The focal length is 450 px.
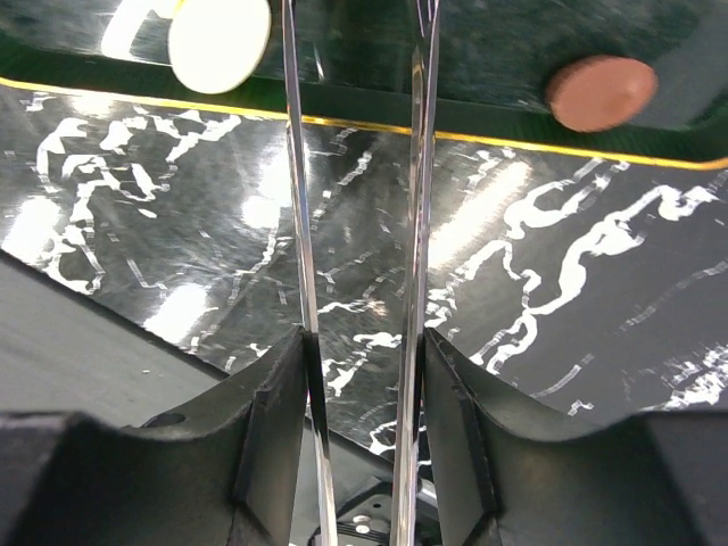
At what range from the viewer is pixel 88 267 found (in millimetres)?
223

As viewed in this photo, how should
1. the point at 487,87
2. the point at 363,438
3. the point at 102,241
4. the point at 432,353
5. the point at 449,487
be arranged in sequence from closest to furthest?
1. the point at 449,487
2. the point at 432,353
3. the point at 487,87
4. the point at 102,241
5. the point at 363,438

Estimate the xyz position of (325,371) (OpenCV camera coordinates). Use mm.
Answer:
(-25, 55, 263)

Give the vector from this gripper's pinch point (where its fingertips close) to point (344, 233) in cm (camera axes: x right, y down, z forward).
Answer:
(-1.0, -4.1, 6.6)

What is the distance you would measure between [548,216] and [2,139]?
0.804ft

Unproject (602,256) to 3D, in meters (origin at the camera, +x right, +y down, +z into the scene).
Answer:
(0.118, -0.011, 0.223)

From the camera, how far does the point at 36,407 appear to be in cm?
27.1

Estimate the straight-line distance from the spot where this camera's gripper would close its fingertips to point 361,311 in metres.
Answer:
0.091

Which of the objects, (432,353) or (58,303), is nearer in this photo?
(432,353)

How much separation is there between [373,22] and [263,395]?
141 millimetres

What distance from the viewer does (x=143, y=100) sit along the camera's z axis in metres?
0.160

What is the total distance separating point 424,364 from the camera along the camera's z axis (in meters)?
0.129

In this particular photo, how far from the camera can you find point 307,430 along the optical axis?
28.1 centimetres

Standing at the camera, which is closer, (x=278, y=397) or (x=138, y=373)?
(x=278, y=397)

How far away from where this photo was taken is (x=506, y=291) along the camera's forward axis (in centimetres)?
23.4

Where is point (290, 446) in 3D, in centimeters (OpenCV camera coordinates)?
(-2.0, 4.3, 11.2)

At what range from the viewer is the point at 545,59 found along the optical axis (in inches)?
6.74

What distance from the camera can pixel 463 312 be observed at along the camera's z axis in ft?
0.791

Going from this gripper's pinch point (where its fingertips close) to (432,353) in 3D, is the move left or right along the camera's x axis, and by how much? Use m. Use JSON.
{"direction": "right", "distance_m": 0.019}

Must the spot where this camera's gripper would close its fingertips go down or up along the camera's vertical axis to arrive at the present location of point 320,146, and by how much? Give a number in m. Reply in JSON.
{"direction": "up", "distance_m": 0.076}

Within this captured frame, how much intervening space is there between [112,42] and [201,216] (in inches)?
2.99

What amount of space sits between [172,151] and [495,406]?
174mm

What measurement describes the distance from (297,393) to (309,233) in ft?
0.342

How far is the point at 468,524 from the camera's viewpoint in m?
0.078

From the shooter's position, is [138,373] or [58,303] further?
[138,373]

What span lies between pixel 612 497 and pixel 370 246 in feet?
0.607

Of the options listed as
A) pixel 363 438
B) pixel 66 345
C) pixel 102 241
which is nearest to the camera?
pixel 102 241
